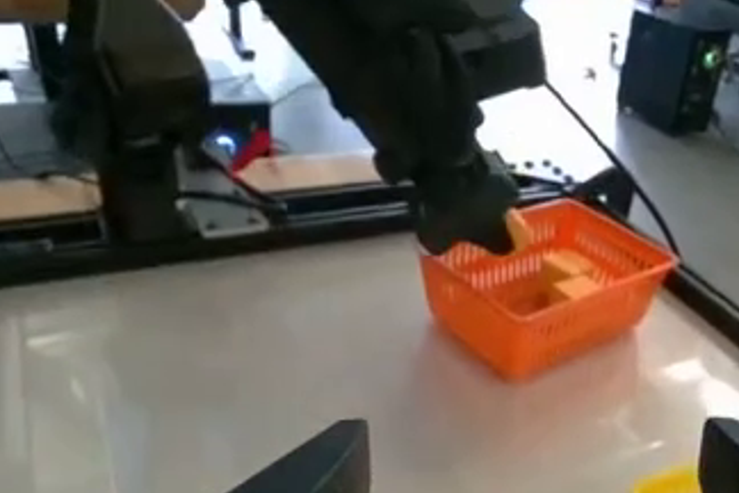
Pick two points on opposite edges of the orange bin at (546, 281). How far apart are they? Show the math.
Real size ~ 16.4 cm
Opposite edges: (440, 330), (646, 237)
Size in pixels = sqrt((646 - 440)**2 + (330 - 237)**2) = 226 px
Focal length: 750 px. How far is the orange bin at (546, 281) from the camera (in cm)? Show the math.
Depth = focal length * real size / size in pixels = 750 * 16.4 / 226 = 54.4 cm
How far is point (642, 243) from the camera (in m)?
0.529
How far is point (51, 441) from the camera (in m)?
0.390
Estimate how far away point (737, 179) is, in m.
3.038
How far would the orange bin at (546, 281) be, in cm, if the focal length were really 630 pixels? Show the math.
Depth = focal length * real size / size in pixels = 630 * 16.4 / 226 = 45.7 cm
